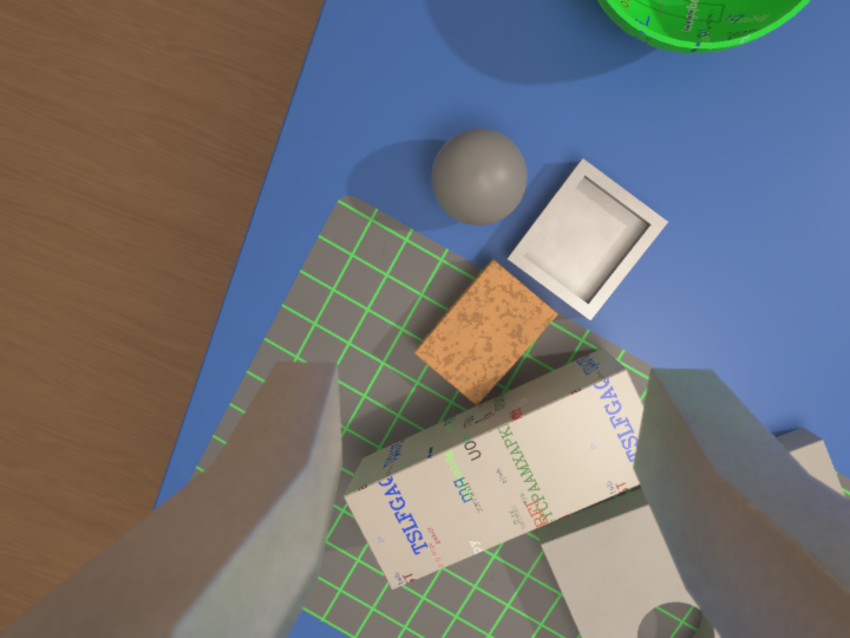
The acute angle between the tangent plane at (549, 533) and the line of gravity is 0 degrees.
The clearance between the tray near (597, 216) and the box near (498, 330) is 0.2 inches.
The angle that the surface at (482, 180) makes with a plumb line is 82 degrees.
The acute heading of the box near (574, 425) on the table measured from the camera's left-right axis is 26 degrees.
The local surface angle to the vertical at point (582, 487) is 90 degrees.
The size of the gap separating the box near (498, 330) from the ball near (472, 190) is 0.8 inches.
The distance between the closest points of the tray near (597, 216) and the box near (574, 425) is 0.9 inches.
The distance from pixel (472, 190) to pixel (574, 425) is 5.6 inches.
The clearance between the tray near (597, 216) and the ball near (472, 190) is 0.7 inches.
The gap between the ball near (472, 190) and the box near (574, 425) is 4.1 inches.
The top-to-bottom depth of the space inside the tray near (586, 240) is 0.4 inches.
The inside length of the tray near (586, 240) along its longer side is 2.4 inches.
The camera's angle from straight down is 9 degrees.
